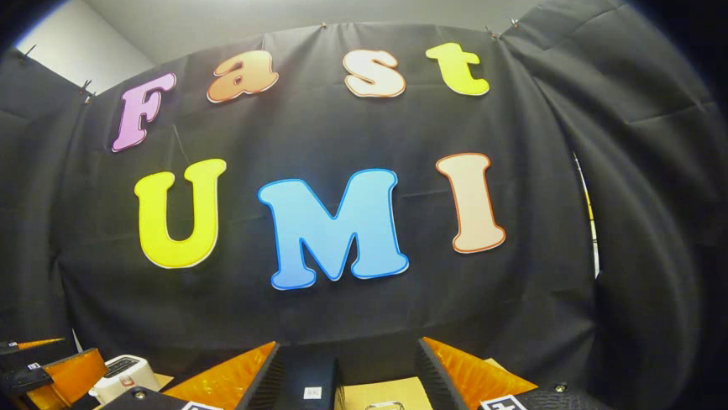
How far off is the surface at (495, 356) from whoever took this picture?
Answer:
61.2 cm
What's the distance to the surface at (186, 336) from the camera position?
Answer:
53.6 cm
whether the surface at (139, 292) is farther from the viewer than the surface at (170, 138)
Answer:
no
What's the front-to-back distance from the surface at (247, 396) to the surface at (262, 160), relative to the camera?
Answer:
60.3 cm
